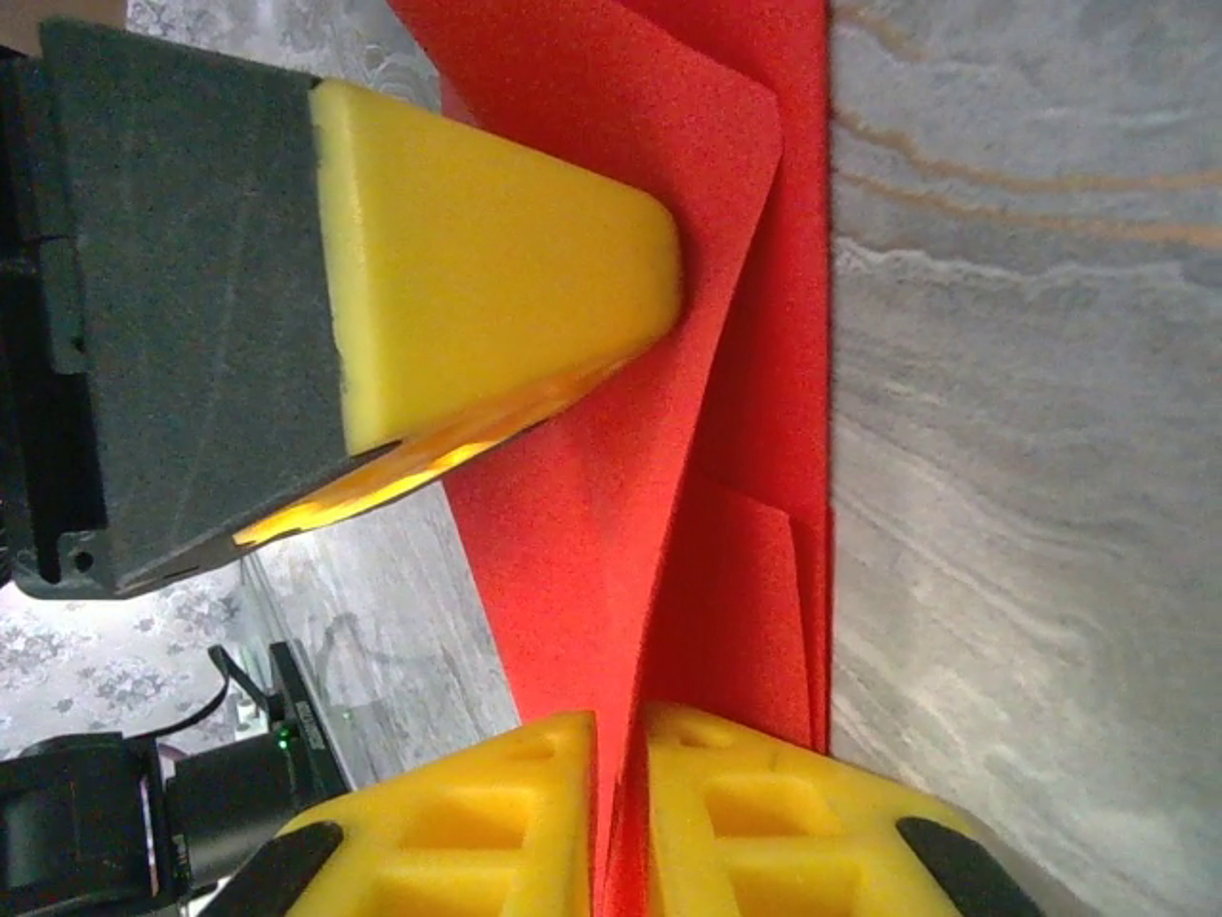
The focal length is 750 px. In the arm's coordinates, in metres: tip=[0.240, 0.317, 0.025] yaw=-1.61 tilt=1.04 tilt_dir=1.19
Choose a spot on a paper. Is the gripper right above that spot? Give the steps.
Paper: pixel (745, 383)
Where the gripper would land: (622, 741)
Gap right in the image ≈ 0.012 m
Gap up in the image ≈ 0.045 m
Image right, in the arm's axes = (cos(yaw), sin(yaw)) = (cos(-1.61), sin(-1.61)) = (-0.039, -0.999)
Image up, in the arm's axes = (-sin(yaw), cos(yaw)) = (0.999, -0.039)
Move = gap right · image right + gap up · image up = 0.012 · (-0.039, -0.999) + 0.045 · (0.999, -0.039) = (0.044, -0.014) m
Target = tip + move = (0.240, 0.317) + (0.044, -0.014) = (0.284, 0.303) m
Length of the move = √(0.044² + (-0.014)²) = 0.046 m
Lined up (within 0.02 m)? 0.046 ≥ 0.02, so no
